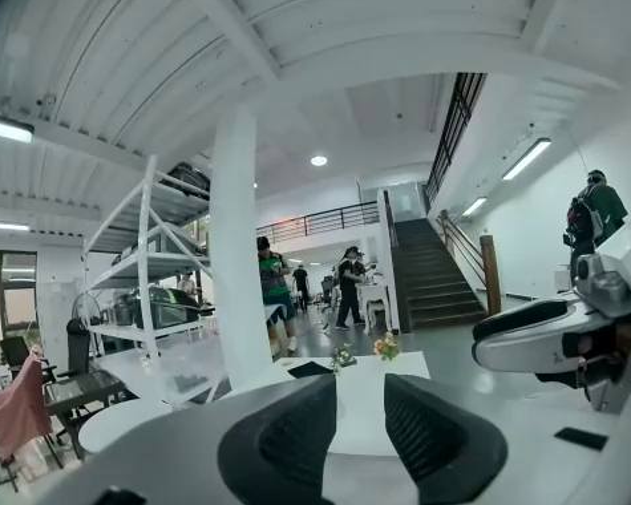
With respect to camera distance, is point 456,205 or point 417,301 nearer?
point 417,301

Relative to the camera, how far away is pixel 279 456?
0.056 metres

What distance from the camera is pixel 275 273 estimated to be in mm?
2640

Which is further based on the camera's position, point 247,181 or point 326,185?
point 326,185

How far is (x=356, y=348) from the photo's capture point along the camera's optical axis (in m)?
2.343

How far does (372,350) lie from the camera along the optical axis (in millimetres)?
2178

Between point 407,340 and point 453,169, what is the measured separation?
311.5cm

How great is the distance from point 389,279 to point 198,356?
238.5cm

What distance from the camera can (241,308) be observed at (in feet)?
4.101

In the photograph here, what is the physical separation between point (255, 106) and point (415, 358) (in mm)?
2123

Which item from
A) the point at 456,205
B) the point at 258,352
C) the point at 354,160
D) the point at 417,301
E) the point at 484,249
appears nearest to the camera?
the point at 258,352

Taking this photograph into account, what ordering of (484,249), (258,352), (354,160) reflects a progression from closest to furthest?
(258,352), (484,249), (354,160)

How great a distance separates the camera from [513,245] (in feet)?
8.699

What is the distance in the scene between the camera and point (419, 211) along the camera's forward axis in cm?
526.6

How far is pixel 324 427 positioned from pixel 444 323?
3.112m

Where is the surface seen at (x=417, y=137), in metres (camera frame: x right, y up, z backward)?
(2.738, 3.370, -4.915)

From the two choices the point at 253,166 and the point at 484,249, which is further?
the point at 484,249

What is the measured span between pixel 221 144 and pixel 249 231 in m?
0.729

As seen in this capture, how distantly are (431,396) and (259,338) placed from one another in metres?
1.419

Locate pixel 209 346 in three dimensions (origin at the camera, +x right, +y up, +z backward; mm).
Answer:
(-782, -640, -1308)

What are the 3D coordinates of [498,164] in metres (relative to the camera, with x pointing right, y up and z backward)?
(2.891, 1.583, -2.371)

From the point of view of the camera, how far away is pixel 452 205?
4056mm

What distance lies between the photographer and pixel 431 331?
7.651 ft
